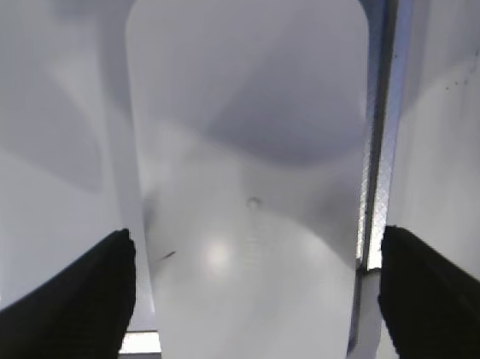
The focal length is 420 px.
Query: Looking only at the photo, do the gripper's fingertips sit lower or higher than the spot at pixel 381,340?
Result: higher
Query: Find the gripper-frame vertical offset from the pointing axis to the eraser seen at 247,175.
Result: up: 2.2cm
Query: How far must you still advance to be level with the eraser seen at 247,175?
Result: ~0.8cm
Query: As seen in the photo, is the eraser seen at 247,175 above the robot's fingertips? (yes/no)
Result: yes
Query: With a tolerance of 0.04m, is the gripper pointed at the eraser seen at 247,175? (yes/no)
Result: yes
